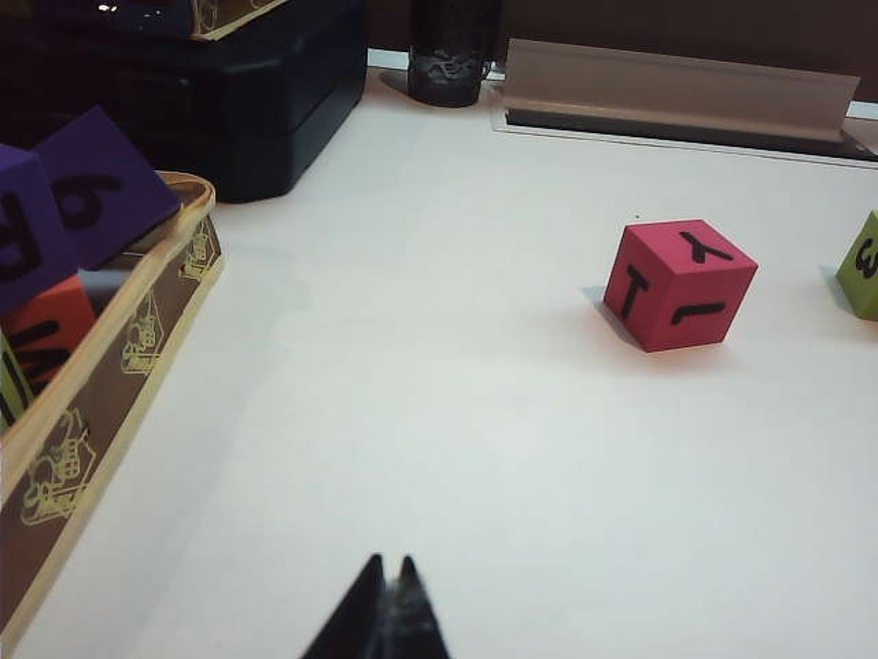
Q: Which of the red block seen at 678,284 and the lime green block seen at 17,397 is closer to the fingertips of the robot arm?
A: lime green block
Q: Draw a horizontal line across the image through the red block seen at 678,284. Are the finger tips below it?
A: yes
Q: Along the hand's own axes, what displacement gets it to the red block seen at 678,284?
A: right 12.0 cm, down 5.1 cm, forward 22.0 cm
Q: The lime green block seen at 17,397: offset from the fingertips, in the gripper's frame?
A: left 15.2 cm, down 5.4 cm, forward 12.4 cm
